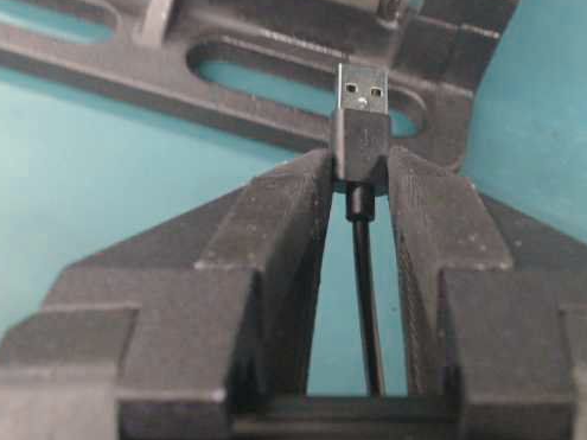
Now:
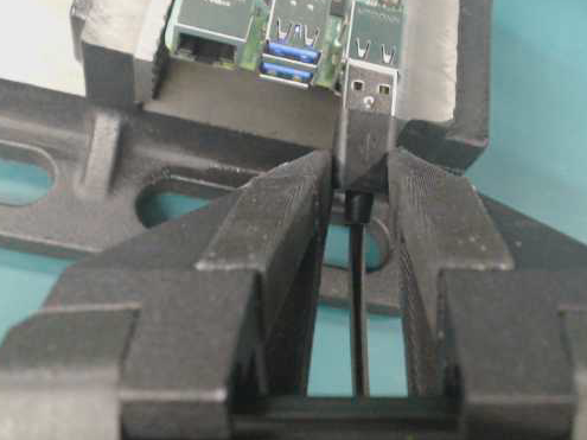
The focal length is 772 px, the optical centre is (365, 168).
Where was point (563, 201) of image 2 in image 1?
out of view
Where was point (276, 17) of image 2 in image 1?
out of view
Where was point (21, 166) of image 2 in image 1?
[91, 25]
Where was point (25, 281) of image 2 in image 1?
[83, 116]
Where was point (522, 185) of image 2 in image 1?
[570, 92]
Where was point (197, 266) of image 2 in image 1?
on the gripper
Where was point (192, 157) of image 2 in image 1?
[244, 22]
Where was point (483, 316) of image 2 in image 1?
on the gripper
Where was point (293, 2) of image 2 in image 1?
out of view
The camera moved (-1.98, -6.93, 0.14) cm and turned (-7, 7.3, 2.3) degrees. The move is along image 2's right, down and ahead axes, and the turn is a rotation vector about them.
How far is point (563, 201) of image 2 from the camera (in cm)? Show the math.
Match in image 1: out of view, so can't triangulate
Depth ≈ 27.7 cm
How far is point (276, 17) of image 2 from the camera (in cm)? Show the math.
Match in image 1: out of view, so can't triangulate
Depth ≈ 17.7 cm
